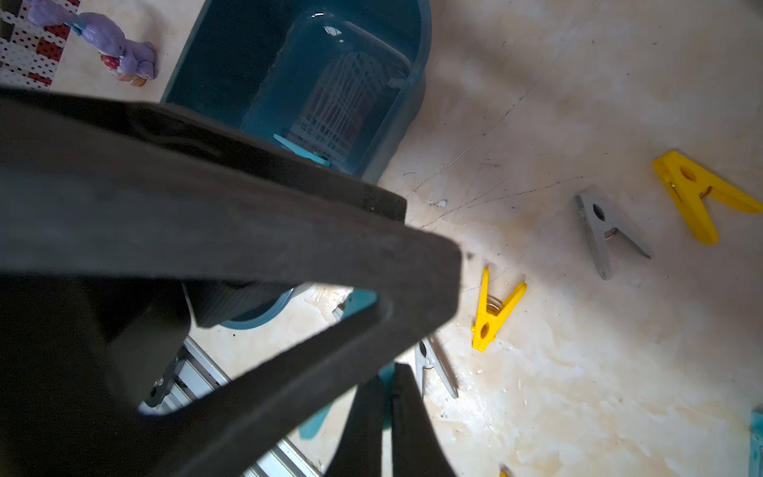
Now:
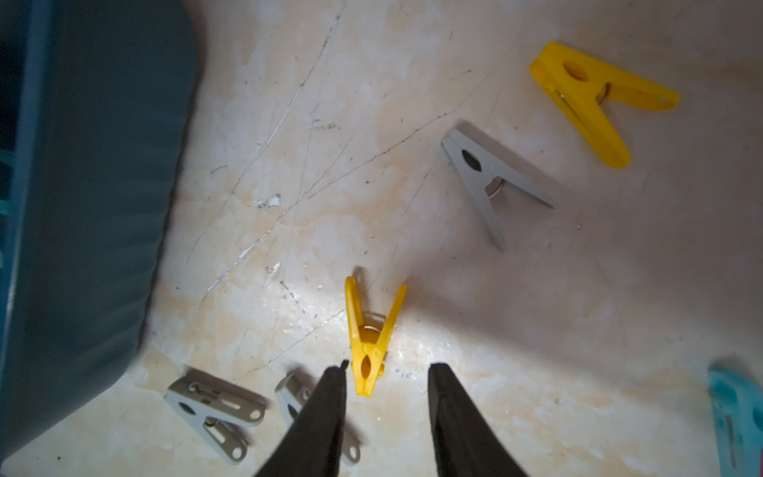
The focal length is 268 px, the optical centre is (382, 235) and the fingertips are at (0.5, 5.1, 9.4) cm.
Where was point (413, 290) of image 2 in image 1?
[528, 289]
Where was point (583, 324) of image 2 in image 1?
[654, 348]
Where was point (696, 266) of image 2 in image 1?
[757, 330]
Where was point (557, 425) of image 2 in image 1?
[617, 419]
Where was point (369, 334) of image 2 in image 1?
[492, 309]
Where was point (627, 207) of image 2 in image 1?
[708, 273]
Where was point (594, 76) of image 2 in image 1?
[701, 179]
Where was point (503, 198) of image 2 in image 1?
[612, 243]
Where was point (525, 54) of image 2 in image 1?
[650, 152]
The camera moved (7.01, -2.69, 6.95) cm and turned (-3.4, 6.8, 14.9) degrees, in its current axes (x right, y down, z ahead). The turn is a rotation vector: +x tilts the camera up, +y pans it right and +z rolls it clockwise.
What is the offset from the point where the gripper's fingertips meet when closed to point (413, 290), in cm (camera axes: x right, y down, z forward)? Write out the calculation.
In image 1: (528, 289)
Lens distortion: small
With the camera's turn undone = (528, 289) rotated by (3.4, -6.8, -14.9) degrees = (495, 237)
Parallax in x = 495 - 413 = 82 px
Pixels from centre = 495 - 382 = 113 px
Depth = (focal length * move right - pixels from centre * move ahead) / parallax = (268 * 7.01 - 113 * 6.95) / 82 = (1878.68 - 785.35) / 82 = 1093.33 / 82 = 13.3 cm
Right of the camera ~ 1.6 cm
Down from the camera ~ 2.6 cm
From the fingertips = (right, down, depth) - fingertips = (1.6, 2.6, 13.3) - (0.5, 5.1, 9.4) = (1.1, -2.5, 3.9) cm
Between the fingers? no
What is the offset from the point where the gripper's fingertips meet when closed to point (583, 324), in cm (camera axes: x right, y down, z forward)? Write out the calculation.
In image 1: (654, 348)
Lens distortion: small
With the camera's turn undone = (654, 348) rotated by (3.4, -6.8, -14.9) degrees = (608, 259)
Parallax in y = 259 - 324 = -65 px
Pixels from centre = 259 - 235 = 24 px
Depth = (focal length * move down - pixels from centre * move ahead) / parallax = (268 * (-2.69) - 24 * 6.95) / (-65) = (-720.92 - 166.8) / (-65) = -887.72 / (-65) = 13.7 cm
Right of the camera ~ 10.3 cm
Down from the camera ~ 4.2 cm
From the fingertips = (right, down, depth) - fingertips = (10.3, 4.2, 13.7) - (0.5, 5.1, 9.4) = (9.8, -0.9, 4.3) cm
Between the fingers? no
